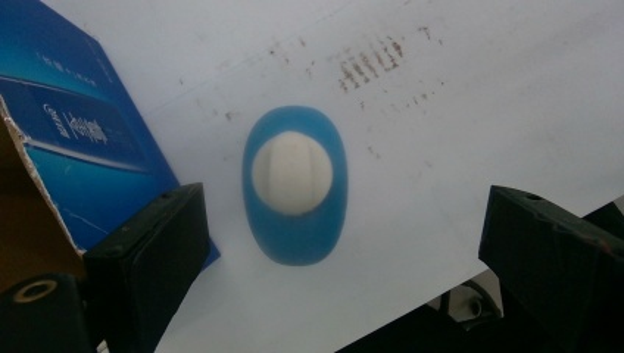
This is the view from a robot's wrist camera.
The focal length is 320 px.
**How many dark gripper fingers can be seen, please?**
Two

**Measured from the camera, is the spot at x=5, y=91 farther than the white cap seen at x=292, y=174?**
yes

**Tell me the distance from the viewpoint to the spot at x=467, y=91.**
13 inches

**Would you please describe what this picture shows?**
A blue oval object with a round white part on it lies on a marked white surface between two dark gripper fingers, with a blue box at the left.

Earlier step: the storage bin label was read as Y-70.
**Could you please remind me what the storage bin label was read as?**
The storage bin label was read as Y-70.

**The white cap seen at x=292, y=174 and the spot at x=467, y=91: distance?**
11 inches

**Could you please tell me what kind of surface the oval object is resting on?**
A white surface with brown marks

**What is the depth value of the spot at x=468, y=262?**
13 inches

